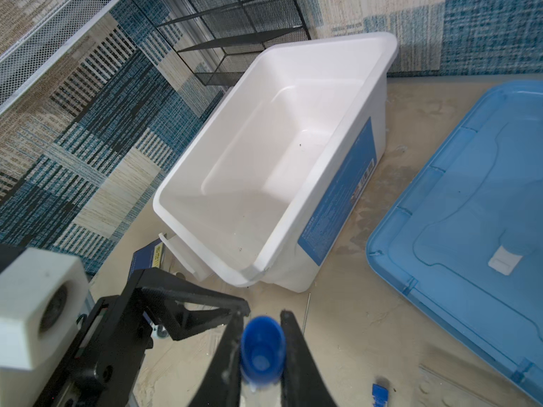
Which vertical rule-of-thirds line is the lid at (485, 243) farther from: right or left?
A. right B. left
=> B
After a quarter turn to the left, which edge would the lid be closer to, the top or bottom?
A. top B. bottom
=> A
